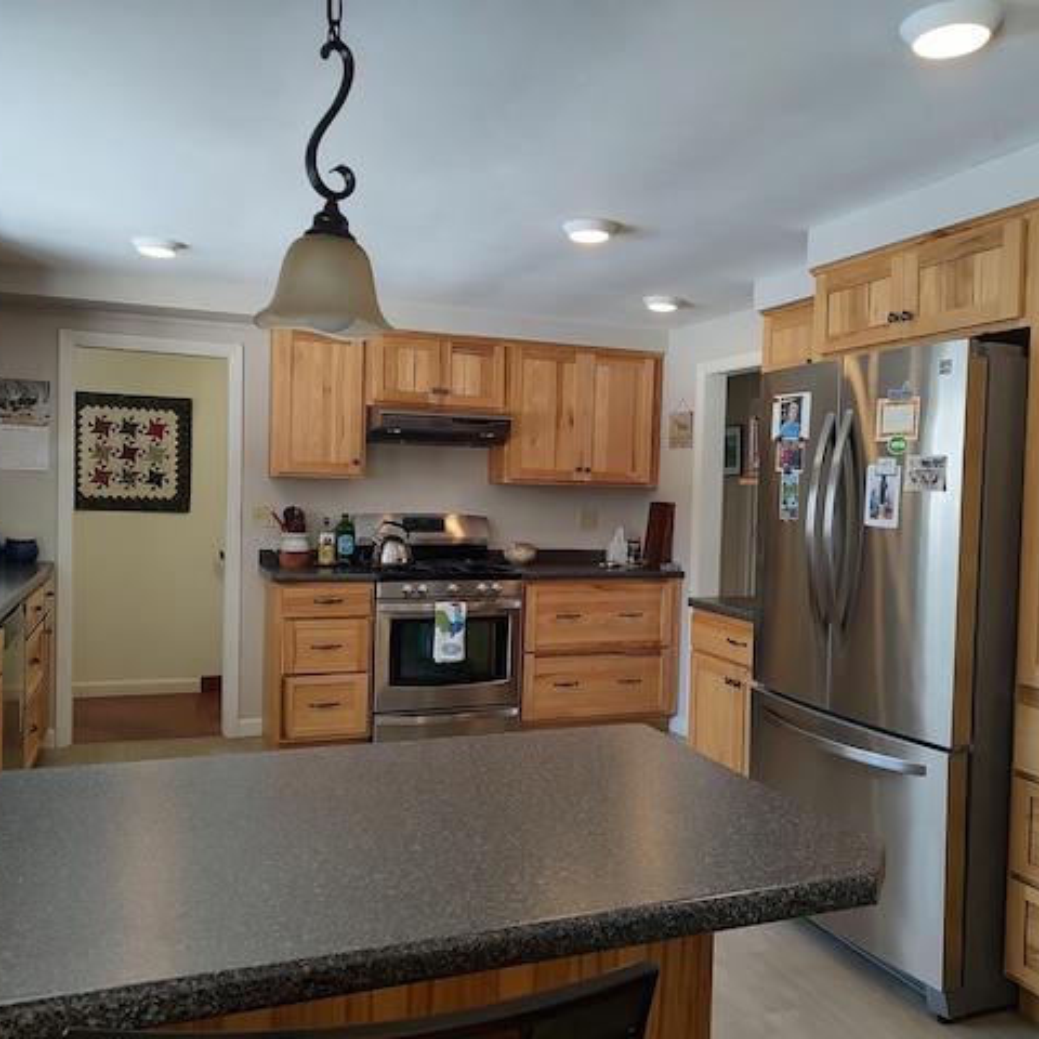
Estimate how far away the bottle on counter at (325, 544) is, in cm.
456.6
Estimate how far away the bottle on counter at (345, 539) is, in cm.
459.4
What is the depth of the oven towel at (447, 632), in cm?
434.0
